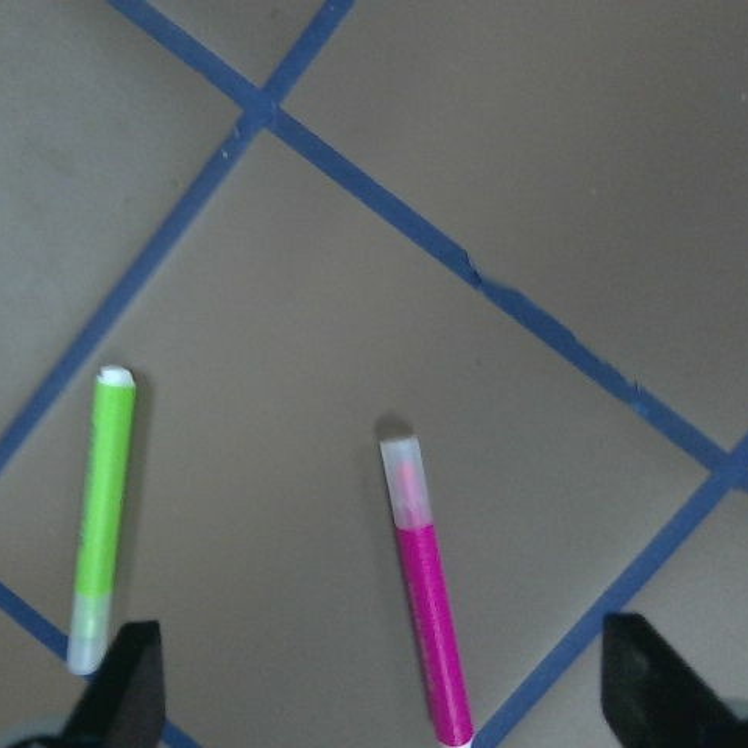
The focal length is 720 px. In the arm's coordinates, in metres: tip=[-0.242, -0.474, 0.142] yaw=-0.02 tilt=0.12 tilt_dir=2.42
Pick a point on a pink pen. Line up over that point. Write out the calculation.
Pink pen: pixel (402, 452)
Spot straight below the gripper: (385, 499)
Offset right in the picture: about 0.008 m
Offset up in the picture: about 0.020 m
Picture right, in the arm's axes = (cos(yaw), sin(yaw)) = (cos(-0.02), sin(-0.02)) = (1.000, -0.020)
Picture up, in the arm's axes = (-sin(yaw), cos(yaw)) = (0.020, 1.000)
Move = offset right * picture right + offset up * picture up = 0.008 * (1.000, -0.020) + 0.020 * (0.020, 1.000) = (0.008, 0.020) m
Target = tip + move = (-0.242, -0.474) + (0.008, 0.020) = (-0.234, -0.454) m
Distance to move = sqrt(0.008^2 + 0.020^2) = 0.022 m
Already lined up (within 0.02 m)? 0.022 >= 0.02, so no
